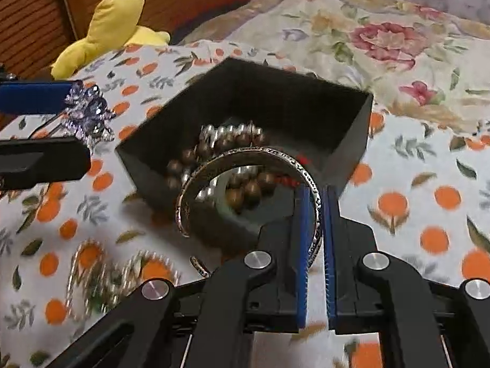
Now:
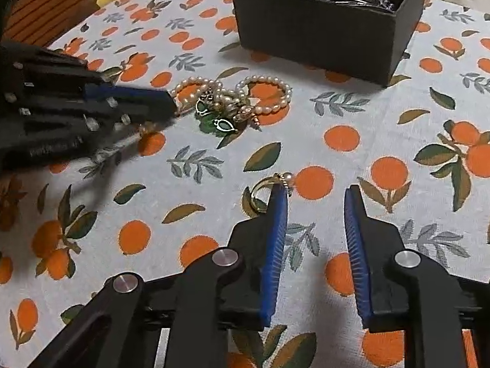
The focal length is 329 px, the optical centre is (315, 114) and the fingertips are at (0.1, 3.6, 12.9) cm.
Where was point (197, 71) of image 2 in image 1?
[99, 227]
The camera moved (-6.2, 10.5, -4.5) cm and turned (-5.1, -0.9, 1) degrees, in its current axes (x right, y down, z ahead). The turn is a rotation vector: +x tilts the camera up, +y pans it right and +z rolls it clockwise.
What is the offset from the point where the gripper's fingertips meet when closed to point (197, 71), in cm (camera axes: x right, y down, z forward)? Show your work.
In image 1: (99, 227)
Lens distortion: too large to triangulate
Depth by eye ≈ 25.3 cm
Right of the camera ≈ -9.6 cm
Down from the camera ≈ -3.5 cm
Offset = (right, down, depth) − fingertips = (-9.6, -3.5, 25.3) − (0.1, 3.6, 12.9) = (-9.7, -7.1, 12.4) cm
Would the fingertips close on that exact spot? no
